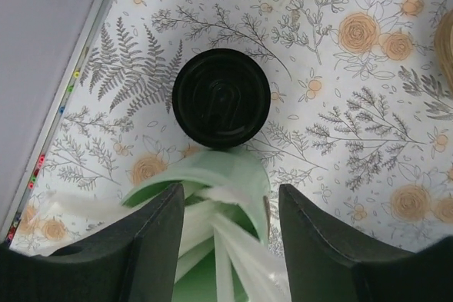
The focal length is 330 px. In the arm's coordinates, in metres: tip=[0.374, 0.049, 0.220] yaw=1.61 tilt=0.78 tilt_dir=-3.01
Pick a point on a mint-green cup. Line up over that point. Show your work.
Mint-green cup: at (198, 300)
Where the gripper would land: (252, 143)
Offset right in the picture ≈ -0.031 m
Offset up in the picture ≈ -0.099 m
Picture right, in the arm's axes = (cos(yaw), sin(yaw)) = (cos(1.61), sin(1.61)) = (-0.039, 0.999)
Picture up, in the arm's axes = (-sin(yaw), cos(yaw)) = (-0.999, -0.039)
Move = offset right × picture right + offset up × picture up = -0.031 × (-0.039, 0.999) + (-0.099) × (-0.999, -0.039) = (0.100, -0.027) m
New position = tip + move = (0.374, 0.049) + (0.100, -0.027) = (0.474, 0.022) m
Length of the move = √(0.100² + (-0.027)²) = 0.104 m
Lined up before moving (within 0.02 m)? 0.104 ≥ 0.02, so no
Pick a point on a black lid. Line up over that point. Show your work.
Black lid: at (221, 87)
Where the gripper would land: (252, 143)
Offset right in the picture ≈ -0.028 m
Offset up in the picture ≈ 0.055 m
Picture right, in the arm's axes = (cos(yaw), sin(yaw)) = (cos(1.61), sin(1.61)) = (-0.039, 0.999)
Picture up, in the arm's axes = (-sin(yaw), cos(yaw)) = (-0.999, -0.039)
Move = offset right × picture right + offset up × picture up = -0.028 × (-0.039, 0.999) + 0.055 × (-0.999, -0.039) = (-0.054, -0.030) m
New position = tip + move = (0.374, 0.049) + (-0.054, -0.030) = (0.320, 0.019) m
Length of the move = √((-0.054)² + (-0.030)²) = 0.062 m
Lined up before moving (within 0.02 m)? 0.062 ≥ 0.02, so no
